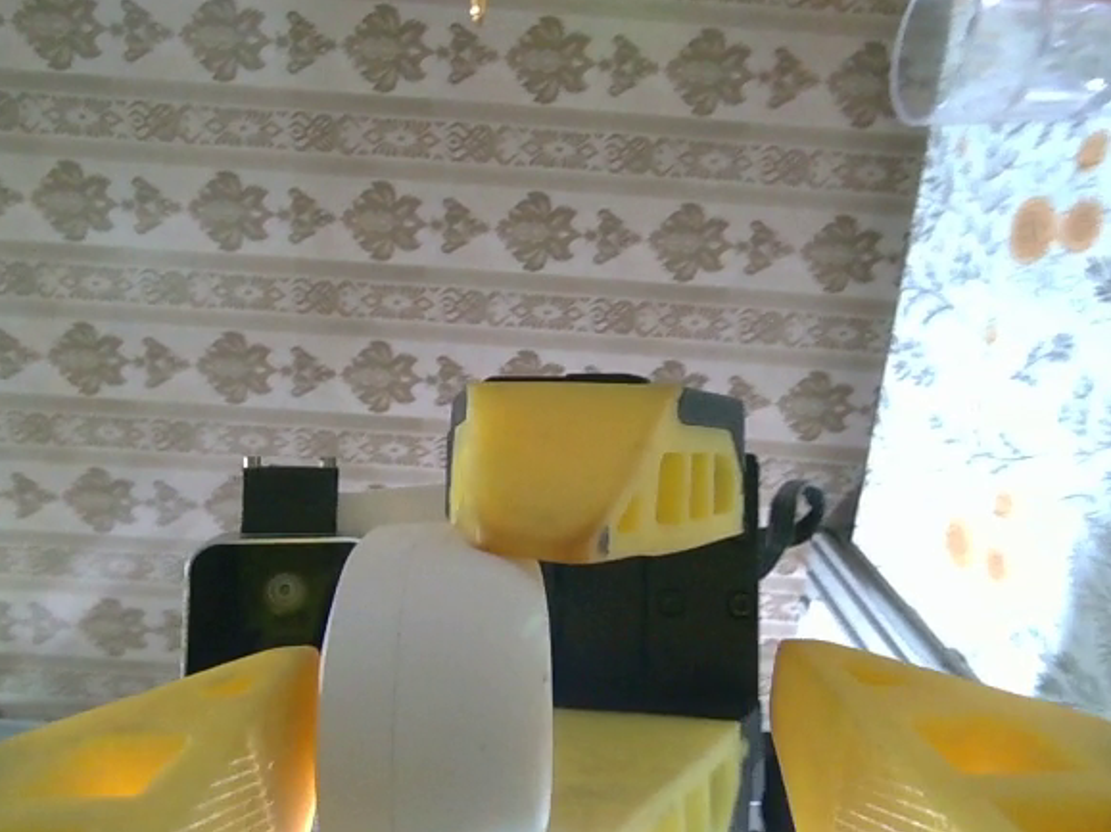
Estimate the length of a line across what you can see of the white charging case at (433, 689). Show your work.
Real size ≈ 2.4 cm
Endpoints: (321, 689), (549, 689)
Size in the image = 549 − 321 = 228 px
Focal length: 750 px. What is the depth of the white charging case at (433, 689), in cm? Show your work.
Distance = focal length × real size ÷ size in the image = 750 × 2.4 ÷ 228 = 7.9 cm
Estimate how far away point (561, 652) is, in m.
0.163
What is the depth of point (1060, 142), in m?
0.418
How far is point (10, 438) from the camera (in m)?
0.709
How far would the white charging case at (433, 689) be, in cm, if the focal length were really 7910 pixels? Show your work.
Distance = focal length × real size ÷ size in the image = 7910 × 2.4 ÷ 228 = 83.3 cm
